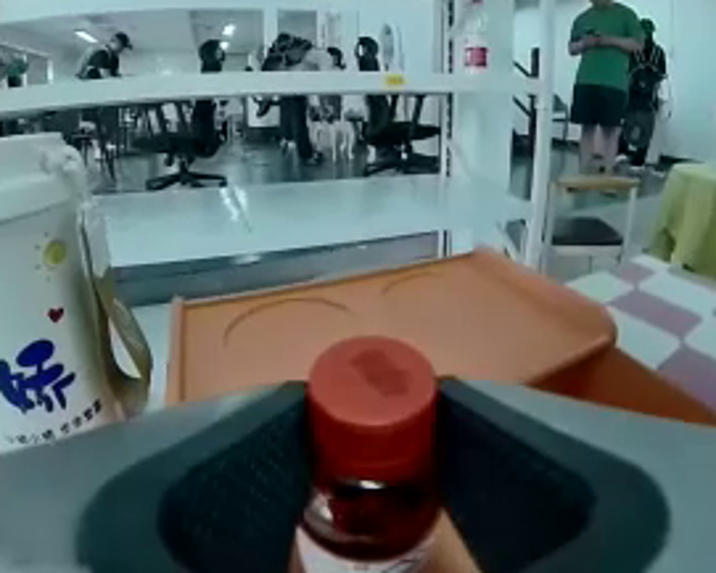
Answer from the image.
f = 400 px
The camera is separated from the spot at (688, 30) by 2780 mm.
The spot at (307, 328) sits 238 mm from the camera.
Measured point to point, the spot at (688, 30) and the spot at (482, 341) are 4849 mm apart.
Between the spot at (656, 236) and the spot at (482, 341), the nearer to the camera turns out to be the spot at (482, 341).
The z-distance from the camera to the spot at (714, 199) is 1094 mm.
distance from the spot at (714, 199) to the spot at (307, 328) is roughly 1549 mm
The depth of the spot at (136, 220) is 1053 mm.
